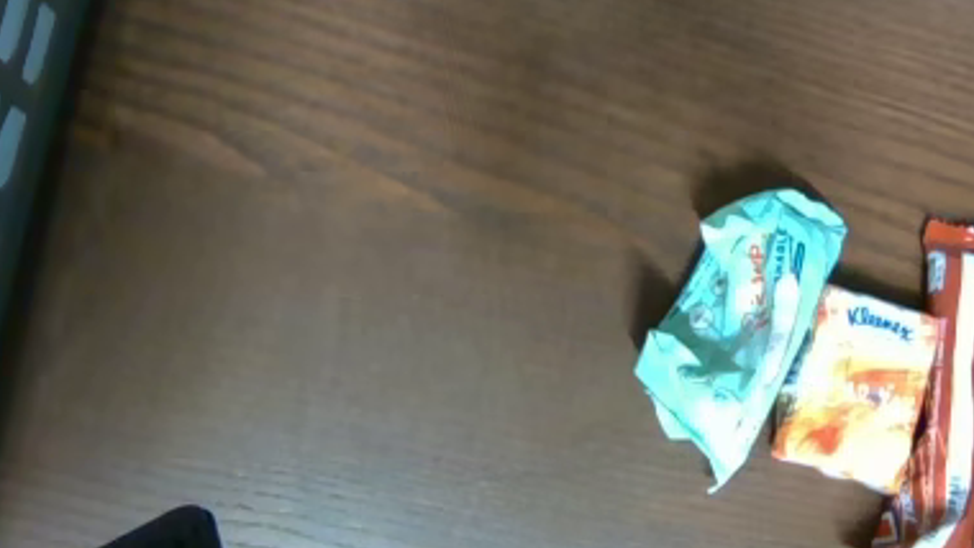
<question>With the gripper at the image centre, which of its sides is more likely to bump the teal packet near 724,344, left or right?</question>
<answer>Right.</answer>
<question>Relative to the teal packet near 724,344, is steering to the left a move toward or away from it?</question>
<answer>Away from.</answer>
